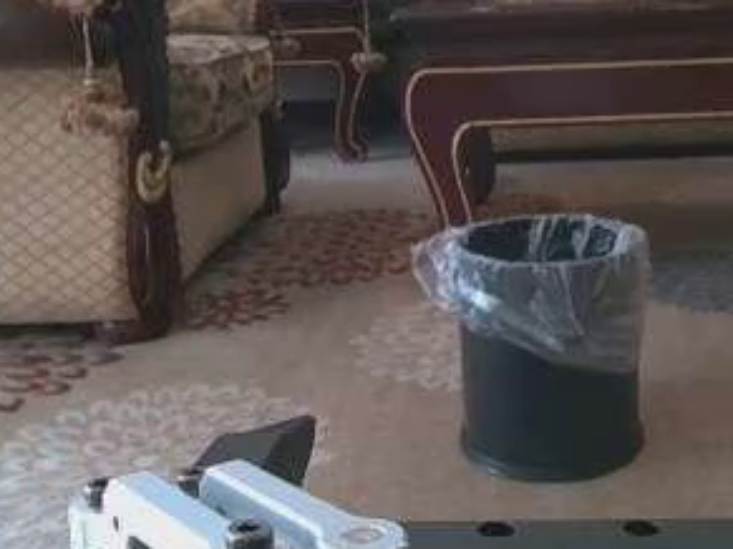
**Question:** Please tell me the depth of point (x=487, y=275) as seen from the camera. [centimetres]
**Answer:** 110.0cm

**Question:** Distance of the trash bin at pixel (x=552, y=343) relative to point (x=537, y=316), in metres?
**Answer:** 0.035m

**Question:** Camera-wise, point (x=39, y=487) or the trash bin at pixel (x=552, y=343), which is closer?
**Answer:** the trash bin at pixel (x=552, y=343)

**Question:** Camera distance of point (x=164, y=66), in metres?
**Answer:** 1.666m

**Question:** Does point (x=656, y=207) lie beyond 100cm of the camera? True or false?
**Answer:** true

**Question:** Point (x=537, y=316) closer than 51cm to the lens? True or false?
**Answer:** false

